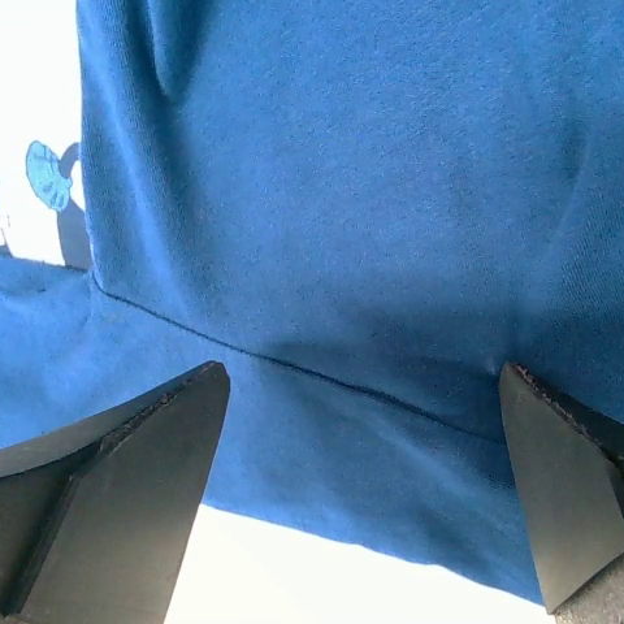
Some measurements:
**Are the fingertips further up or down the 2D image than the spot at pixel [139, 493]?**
Up.

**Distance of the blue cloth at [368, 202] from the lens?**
~13.6 cm.

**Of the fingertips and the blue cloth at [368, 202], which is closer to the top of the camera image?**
The blue cloth at [368, 202].

